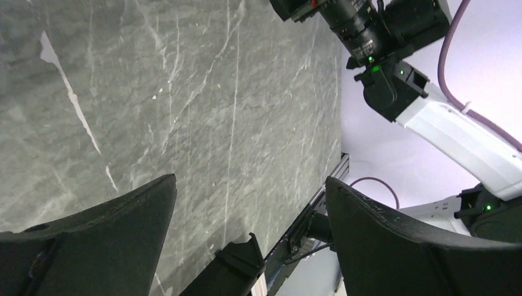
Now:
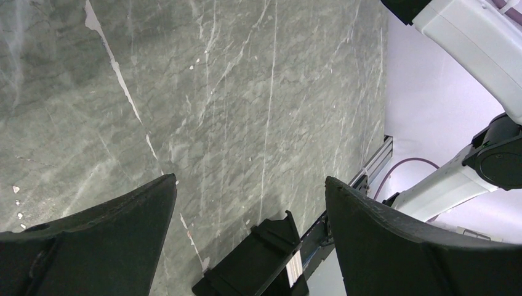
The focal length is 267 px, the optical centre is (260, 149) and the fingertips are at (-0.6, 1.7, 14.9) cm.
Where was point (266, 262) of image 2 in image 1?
[231, 287]
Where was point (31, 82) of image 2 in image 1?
out of view
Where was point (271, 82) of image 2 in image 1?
[234, 109]
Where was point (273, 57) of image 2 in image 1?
[236, 85]
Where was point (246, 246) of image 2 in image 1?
[210, 272]
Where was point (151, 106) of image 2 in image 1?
[112, 137]
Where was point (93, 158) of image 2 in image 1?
[45, 194]
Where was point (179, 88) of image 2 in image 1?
[141, 118]
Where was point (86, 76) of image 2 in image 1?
[40, 110]
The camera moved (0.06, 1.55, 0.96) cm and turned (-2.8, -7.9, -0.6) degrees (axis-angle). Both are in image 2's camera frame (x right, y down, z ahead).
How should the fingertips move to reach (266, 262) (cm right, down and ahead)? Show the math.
Match in image 1: (231, 287)
Lens distortion: small
Corrected for the turn = (231, 287) rotated by (2.8, 7.9, 0.6) degrees = (267, 270)
Disparity in y = 270 − 262 = 8 px, too small to triangulate
Depth ≈ 34.2 cm
Right of the camera = (x − centre x) × depth / focal length = (266 − 260) × 34.2 / 267 = 0.8 cm
Down from the camera = (y − centre y) × depth / focal length = (262 − 149) × 34.2 / 267 = 14.5 cm
Offset = (right, down, depth) − fingertips = (0.8, 14.5, 34.2) − (-0.6, 1.7, 14.9) = (1.4, 12.8, 19.3) cm
Would closing now pinch that exact spot? no
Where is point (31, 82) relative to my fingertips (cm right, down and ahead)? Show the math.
Match in image 1: out of view, so can't triangulate
Depth ≈ 18.3 cm
Right of the camera ≈ -16.0 cm
Down from the camera ≈ -4.6 cm
Offset = (right, down, depth) − fingertips = (-16.0, -4.6, 18.3) − (-0.6, 1.7, 14.9) = (-15.4, -6.3, 3.4) cm
Would closing now pinch that exact spot? no
